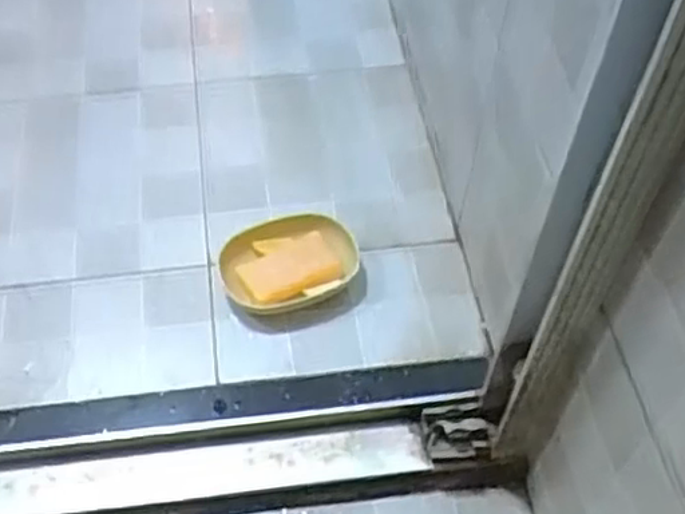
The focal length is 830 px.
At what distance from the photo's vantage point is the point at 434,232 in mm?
946

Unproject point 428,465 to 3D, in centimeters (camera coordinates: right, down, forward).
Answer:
(8.0, 19.3, 77.9)

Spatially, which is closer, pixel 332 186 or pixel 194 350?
pixel 194 350

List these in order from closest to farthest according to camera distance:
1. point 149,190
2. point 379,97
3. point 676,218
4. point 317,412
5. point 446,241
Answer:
point 676,218
point 317,412
point 446,241
point 149,190
point 379,97

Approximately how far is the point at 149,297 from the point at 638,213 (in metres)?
0.536

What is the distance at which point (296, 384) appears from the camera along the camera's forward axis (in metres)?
0.833

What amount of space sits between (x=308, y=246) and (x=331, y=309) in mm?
77

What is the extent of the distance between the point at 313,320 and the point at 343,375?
0.224 feet

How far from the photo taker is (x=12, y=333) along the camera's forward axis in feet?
2.797

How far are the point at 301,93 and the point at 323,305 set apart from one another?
0.381 metres

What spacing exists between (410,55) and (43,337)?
61.0 cm

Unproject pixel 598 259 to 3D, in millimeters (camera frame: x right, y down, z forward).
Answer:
(164, 1, 548)

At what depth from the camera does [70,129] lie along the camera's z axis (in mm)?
1090

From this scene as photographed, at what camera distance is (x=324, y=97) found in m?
1.147

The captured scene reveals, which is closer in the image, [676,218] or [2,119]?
[676,218]

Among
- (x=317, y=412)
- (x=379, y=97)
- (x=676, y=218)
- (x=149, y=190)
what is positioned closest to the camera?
(x=676, y=218)

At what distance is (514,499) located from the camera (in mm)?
791

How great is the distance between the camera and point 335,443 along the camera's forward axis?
79.5 cm

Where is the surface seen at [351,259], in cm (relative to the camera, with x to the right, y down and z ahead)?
(0.9, 0.2, 91.0)

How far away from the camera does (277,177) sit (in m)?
1.188

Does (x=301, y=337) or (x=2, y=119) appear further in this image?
(x=2, y=119)

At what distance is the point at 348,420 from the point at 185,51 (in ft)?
1.829

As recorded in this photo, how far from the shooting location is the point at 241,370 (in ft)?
2.767
